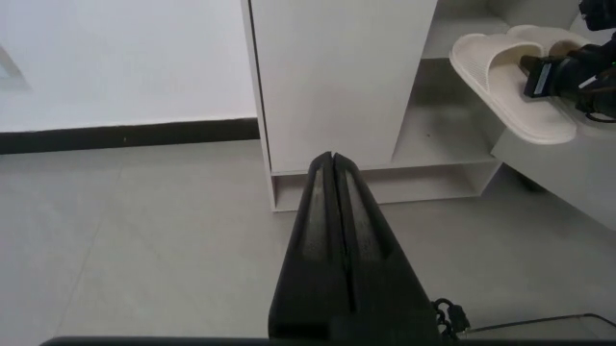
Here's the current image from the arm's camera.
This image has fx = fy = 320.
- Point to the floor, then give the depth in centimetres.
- (x=144, y=239), 64.3 cm
